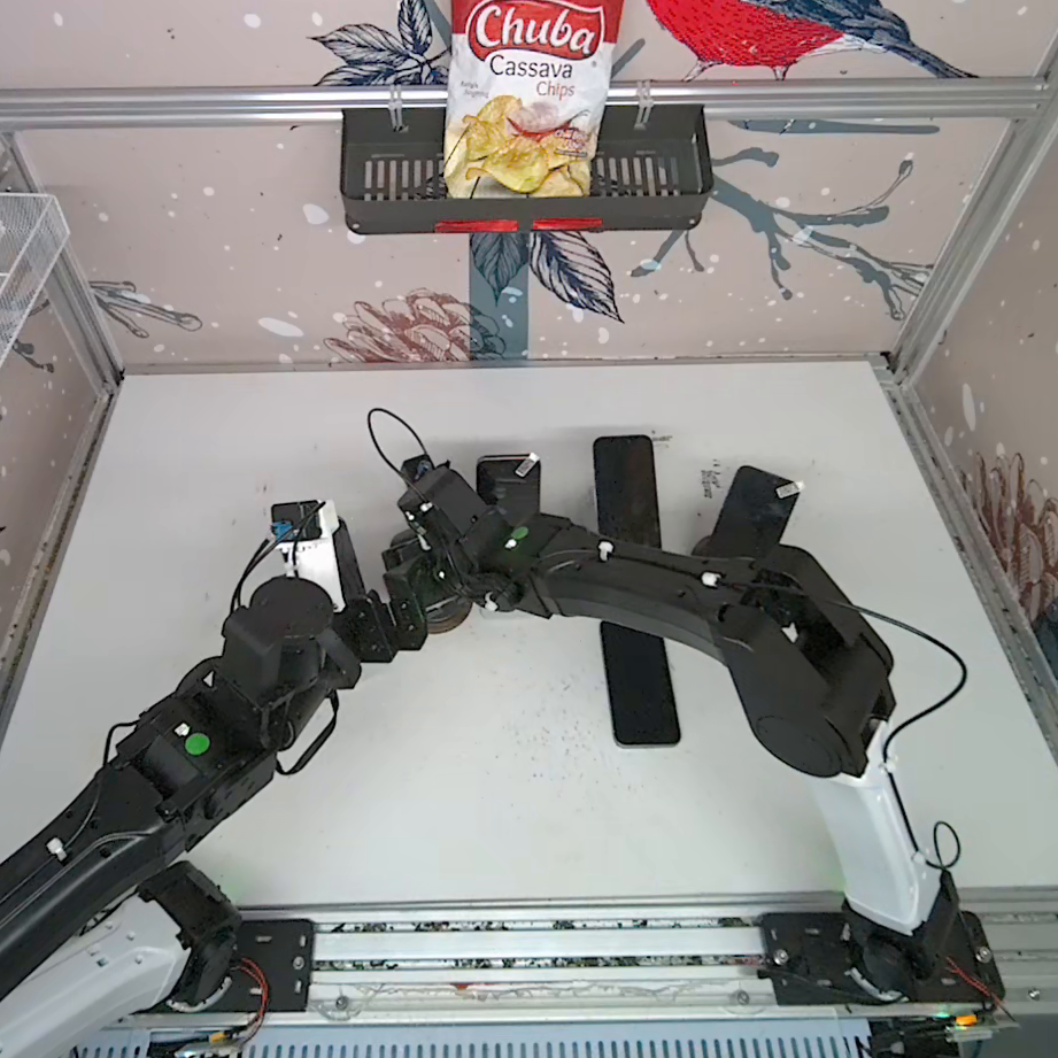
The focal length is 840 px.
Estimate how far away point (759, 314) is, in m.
1.230
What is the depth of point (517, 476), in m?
0.909
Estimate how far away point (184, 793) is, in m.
0.521
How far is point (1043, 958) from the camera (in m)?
0.759
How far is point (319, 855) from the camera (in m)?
0.816
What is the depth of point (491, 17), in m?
0.839
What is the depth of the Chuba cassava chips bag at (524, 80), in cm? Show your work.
Physical size ≈ 16.7 cm
Edges: (444, 73), (604, 86)
Apparent size = √((604 - 444)² + (86 - 73)²) = 161 px
Depth = focal length · physical size / apparent size = 840 · 16.7 / 161 = 87.1 cm
